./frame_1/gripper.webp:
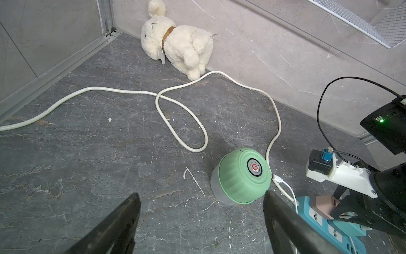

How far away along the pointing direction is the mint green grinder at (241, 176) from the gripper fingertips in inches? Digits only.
4.1
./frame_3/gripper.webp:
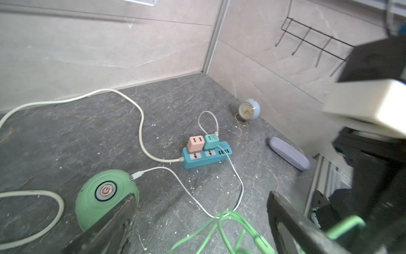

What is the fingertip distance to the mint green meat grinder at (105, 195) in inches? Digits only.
7.9
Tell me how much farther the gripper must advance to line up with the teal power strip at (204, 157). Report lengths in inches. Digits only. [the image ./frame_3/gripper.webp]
10.4
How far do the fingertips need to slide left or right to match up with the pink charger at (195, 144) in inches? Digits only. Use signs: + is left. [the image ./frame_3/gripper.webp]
+0.7
